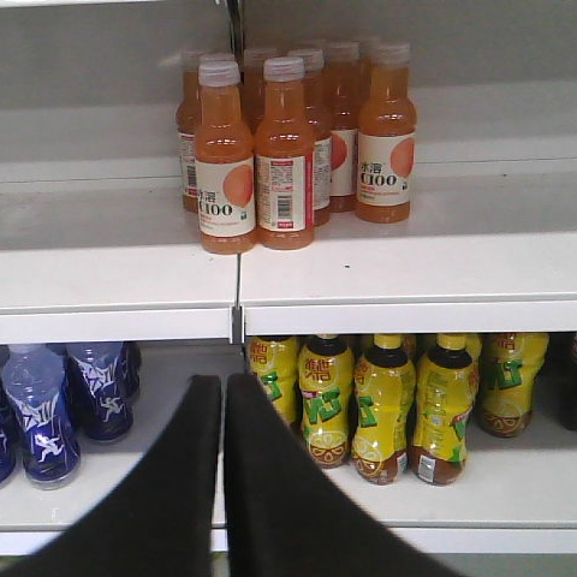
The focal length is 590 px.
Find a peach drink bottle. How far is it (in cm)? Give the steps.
Location: (285, 138)
Opposite edges: (284, 57), (284, 249)
Apparent size = 249 − 57 = 192 px
True size ≈ 19.7 cm
Depth = focal length × true size / apparent size = 590 × 19.7 / 192 = 60.5 cm
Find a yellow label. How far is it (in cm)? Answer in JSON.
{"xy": [445, 393], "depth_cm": 66.1}
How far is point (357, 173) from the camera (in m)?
0.708
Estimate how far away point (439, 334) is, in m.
0.658
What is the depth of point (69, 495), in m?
0.744
